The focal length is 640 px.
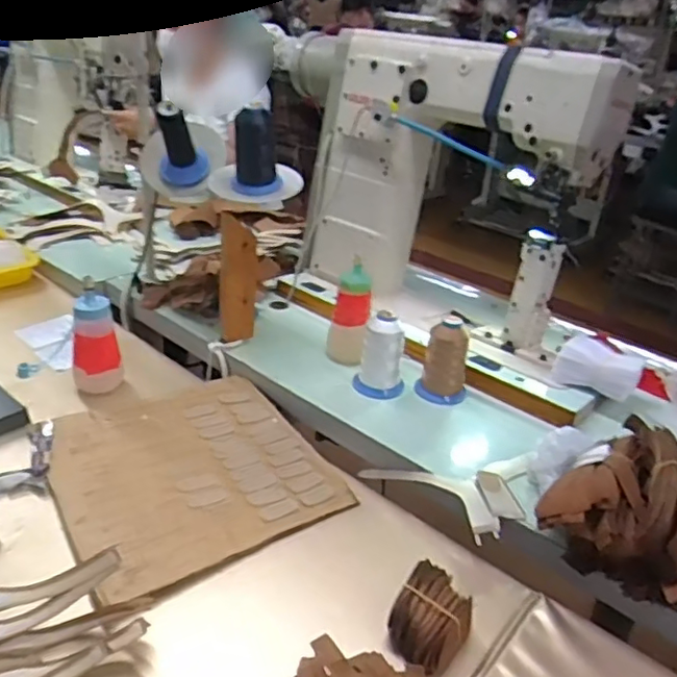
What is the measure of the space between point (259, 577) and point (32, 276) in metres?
0.77

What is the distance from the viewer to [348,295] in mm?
895

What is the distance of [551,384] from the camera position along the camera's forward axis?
875 mm

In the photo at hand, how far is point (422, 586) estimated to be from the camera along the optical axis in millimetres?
556

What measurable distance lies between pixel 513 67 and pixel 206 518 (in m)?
0.69

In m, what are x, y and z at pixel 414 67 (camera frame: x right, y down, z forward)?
(0.111, -0.399, 0.940)

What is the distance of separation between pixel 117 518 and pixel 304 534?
190 mm

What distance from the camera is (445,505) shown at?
2.246 feet

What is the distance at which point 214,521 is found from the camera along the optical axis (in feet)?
2.15

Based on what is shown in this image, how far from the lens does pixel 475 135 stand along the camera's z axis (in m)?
1.59

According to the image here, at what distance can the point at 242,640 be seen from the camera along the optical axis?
56.3cm

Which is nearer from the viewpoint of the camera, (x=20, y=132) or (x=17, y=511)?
(x=17, y=511)

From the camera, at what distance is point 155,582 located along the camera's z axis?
58.1cm

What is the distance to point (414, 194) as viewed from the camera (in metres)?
1.06

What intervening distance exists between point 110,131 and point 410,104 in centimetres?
78.7

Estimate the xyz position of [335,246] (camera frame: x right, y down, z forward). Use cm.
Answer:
(-0.4, -15.7, 109.2)

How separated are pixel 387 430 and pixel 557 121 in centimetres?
46.4

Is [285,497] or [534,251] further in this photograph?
[534,251]

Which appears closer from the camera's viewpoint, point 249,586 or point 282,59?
point 249,586

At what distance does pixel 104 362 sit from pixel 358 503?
37.8cm

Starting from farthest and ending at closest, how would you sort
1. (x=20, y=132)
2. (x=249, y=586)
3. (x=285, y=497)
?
(x=20, y=132) → (x=285, y=497) → (x=249, y=586)

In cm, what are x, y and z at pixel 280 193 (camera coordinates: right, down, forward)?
(-7.8, -19.6, 86.4)

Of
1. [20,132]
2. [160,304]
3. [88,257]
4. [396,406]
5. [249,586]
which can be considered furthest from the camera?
[20,132]
